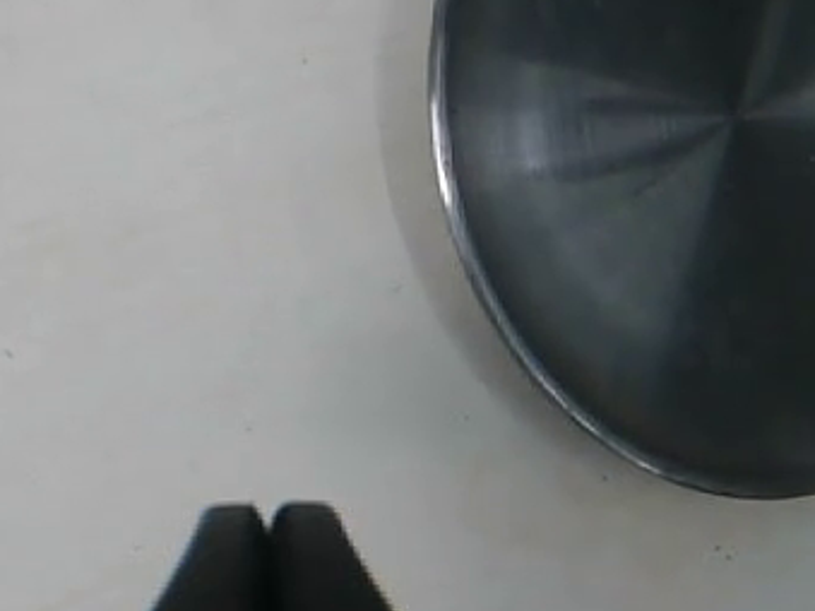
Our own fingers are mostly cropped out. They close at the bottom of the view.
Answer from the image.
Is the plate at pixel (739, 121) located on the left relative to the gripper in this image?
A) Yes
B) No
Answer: B)
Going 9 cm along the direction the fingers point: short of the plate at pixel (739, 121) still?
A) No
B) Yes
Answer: B)
